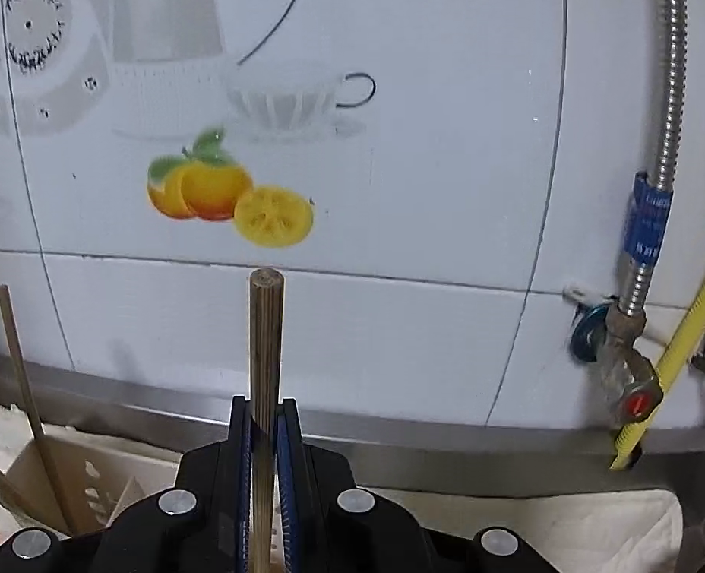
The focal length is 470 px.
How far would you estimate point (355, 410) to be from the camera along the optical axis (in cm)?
32.8

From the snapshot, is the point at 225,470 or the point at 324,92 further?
the point at 324,92

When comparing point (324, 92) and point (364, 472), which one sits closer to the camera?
point (324, 92)

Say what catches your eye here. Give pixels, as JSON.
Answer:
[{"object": "single upright chopstick", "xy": [263, 341]}]

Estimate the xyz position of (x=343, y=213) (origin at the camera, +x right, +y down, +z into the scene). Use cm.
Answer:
(-0.4, -4.0, 25.9)

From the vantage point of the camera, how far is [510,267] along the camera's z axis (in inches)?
10.50

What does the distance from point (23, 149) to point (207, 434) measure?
0.243m

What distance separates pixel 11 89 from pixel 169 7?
0.127m

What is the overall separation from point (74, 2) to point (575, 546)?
0.525m

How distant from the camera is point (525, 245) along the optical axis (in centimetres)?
25.9

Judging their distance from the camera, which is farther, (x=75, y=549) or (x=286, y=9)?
(x=286, y=9)

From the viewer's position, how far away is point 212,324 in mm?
302

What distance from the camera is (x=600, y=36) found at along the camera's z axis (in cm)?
19.8

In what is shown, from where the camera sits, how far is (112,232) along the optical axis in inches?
10.74

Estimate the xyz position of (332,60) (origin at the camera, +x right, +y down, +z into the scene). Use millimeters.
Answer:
(-6, -114, 218)

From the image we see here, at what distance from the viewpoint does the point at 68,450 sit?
9.26 inches

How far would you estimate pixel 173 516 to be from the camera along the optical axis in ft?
0.228

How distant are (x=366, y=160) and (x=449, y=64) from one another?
0.069 metres
